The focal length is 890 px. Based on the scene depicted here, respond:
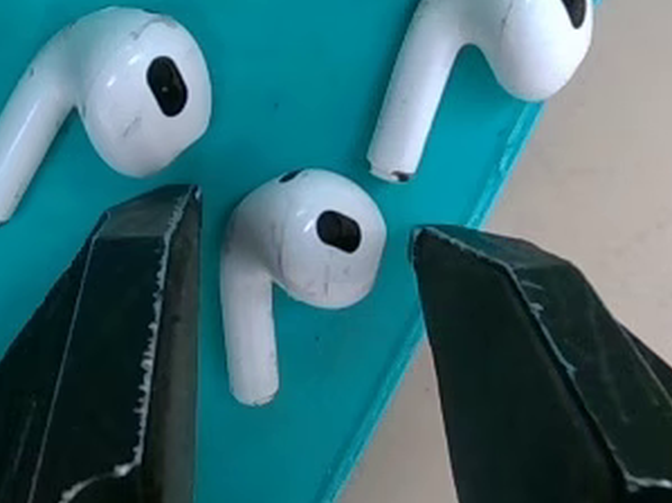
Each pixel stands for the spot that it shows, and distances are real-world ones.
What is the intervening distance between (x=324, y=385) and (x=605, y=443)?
5.1cm

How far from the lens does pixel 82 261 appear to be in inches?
3.40

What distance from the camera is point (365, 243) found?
0.096 metres

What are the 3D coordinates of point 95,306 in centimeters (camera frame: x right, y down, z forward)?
(-2.1, 0.5, 7.8)

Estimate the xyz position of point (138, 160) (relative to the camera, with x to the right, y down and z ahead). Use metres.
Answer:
(-0.020, -0.009, 0.089)

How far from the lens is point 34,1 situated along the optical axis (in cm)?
8.9

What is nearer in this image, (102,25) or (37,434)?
(37,434)

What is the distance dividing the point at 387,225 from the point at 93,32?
0.140ft

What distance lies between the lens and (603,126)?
0.108m

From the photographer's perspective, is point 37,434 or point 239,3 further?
point 239,3

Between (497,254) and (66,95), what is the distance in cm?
4.8

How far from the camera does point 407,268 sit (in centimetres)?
11.2

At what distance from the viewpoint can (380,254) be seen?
100 mm

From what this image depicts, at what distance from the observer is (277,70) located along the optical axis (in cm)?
10.0

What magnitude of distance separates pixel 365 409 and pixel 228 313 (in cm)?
2.4

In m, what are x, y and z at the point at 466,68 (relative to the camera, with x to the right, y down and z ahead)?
(0.015, -0.021, 0.103)

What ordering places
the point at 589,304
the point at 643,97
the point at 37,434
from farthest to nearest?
the point at 643,97 > the point at 589,304 > the point at 37,434

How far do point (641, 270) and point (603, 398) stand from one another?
0.049m

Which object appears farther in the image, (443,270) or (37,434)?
(443,270)

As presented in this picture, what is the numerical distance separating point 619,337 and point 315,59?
1.75 inches

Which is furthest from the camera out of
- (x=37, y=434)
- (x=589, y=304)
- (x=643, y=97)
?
(x=643, y=97)

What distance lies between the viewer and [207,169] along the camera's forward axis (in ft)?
0.334

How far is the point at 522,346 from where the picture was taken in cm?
8.2
